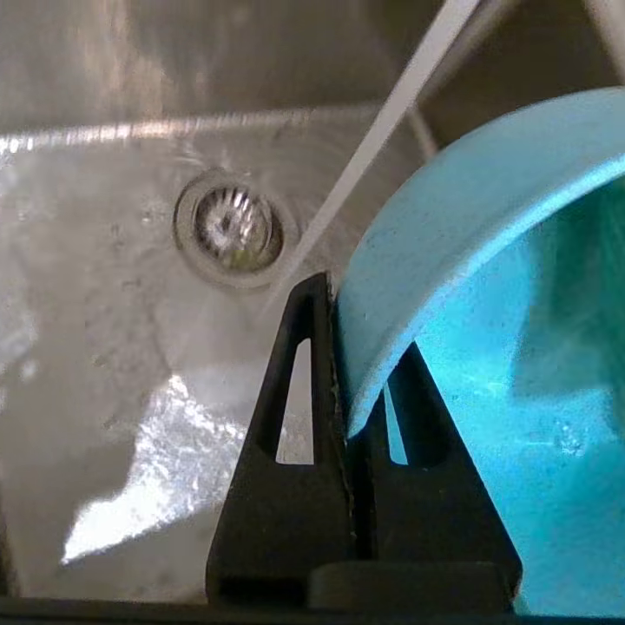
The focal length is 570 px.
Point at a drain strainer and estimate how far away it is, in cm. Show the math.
Location: (234, 226)
Endpoints: (180, 197), (277, 262)
Apparent size = √((277 - 180)² + (262 - 197)²) = 117 px
Physical size ≈ 10.2 cm
Distance from the camera = focal length · physical size / apparent size = 570 · 10.2 / 117 = 49.7 cm
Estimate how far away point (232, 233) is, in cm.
49.8
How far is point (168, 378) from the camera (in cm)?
44.5
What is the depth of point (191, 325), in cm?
46.5
